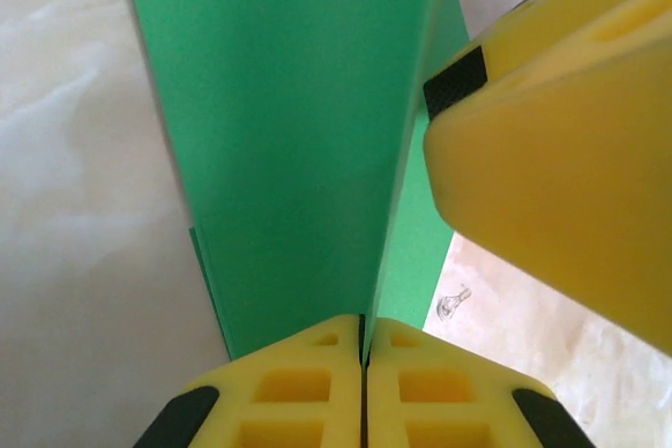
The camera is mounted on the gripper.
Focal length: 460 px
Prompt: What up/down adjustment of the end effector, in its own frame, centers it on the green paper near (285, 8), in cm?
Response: Up 6.0 cm.

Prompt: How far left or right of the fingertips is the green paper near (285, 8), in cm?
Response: Left 1.9 cm.

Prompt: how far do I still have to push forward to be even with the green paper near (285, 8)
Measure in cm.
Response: Roughly 4.2 cm.

